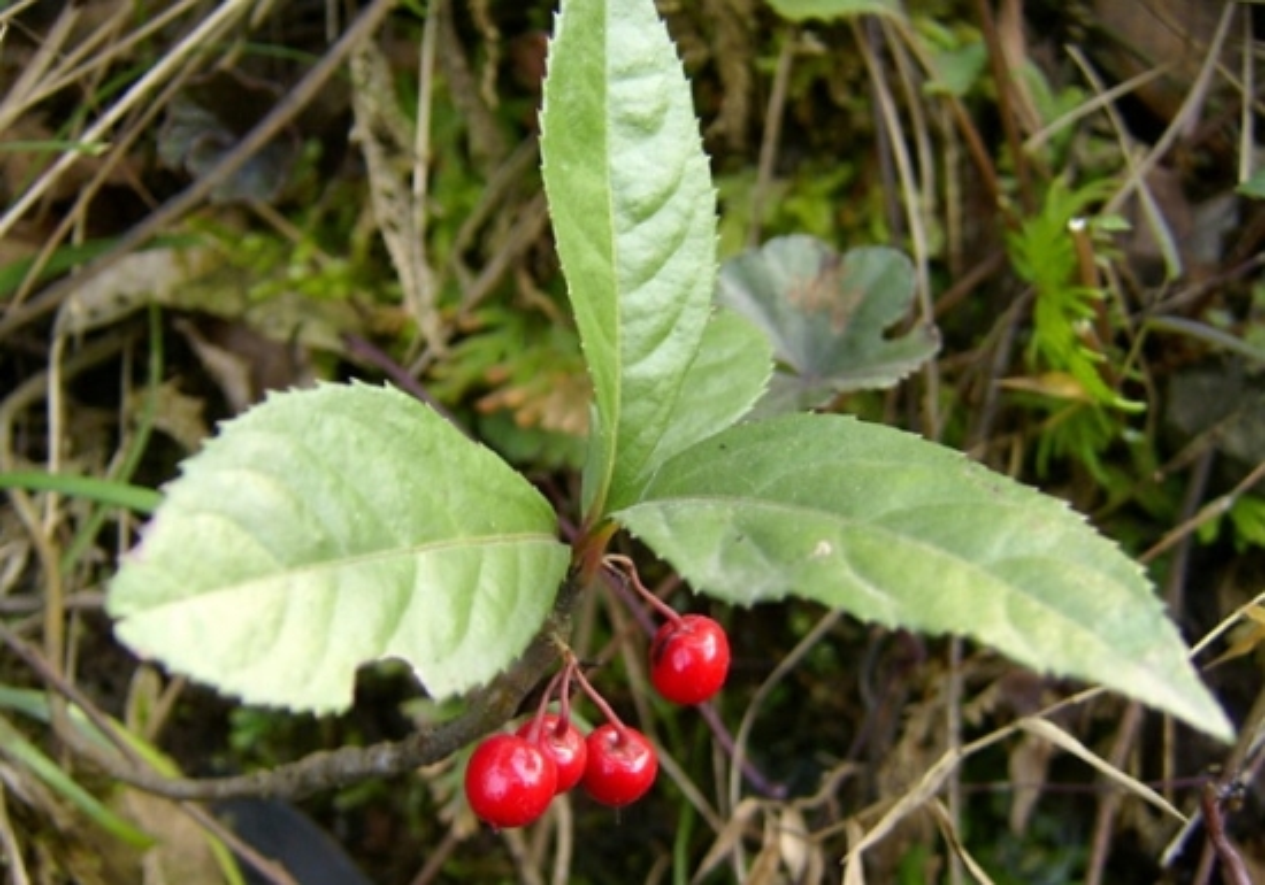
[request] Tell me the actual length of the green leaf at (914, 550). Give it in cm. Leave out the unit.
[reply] 4.2
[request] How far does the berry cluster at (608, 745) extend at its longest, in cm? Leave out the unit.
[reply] 2.4
